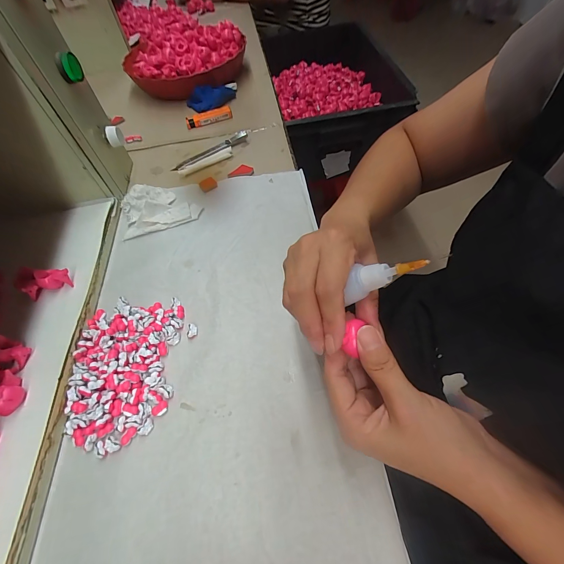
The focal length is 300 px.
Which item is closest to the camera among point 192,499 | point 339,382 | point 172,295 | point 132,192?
point 339,382

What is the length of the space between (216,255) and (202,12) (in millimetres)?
896

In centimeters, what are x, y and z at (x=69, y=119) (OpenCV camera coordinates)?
(-23.6, -18.0, 33.2)

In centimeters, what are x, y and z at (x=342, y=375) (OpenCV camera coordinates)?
(3.9, 6.2, 19.4)

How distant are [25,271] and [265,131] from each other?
1.283ft

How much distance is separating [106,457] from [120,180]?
360 mm

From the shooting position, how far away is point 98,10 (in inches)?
24.13

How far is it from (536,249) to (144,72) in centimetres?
63.6

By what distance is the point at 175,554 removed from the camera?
0.659 ft

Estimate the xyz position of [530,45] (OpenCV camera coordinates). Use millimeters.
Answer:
(179, -171, 226)

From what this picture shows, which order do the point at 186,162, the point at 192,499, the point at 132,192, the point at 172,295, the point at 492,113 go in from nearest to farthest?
the point at 192,499, the point at 492,113, the point at 172,295, the point at 132,192, the point at 186,162

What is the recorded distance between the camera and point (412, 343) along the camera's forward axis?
1.092ft

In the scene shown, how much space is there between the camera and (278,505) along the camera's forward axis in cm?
21.1

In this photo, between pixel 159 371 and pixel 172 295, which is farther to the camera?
pixel 172 295

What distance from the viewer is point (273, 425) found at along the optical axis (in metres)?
0.246

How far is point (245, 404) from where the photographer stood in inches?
10.20

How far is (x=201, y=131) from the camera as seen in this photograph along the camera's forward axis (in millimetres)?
517

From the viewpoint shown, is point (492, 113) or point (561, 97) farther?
point (492, 113)

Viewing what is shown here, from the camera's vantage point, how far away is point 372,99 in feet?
2.646

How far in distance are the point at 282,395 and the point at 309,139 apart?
0.592 meters

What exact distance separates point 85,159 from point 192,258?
0.575 ft

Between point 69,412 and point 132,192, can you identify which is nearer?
point 69,412

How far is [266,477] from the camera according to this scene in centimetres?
22.3
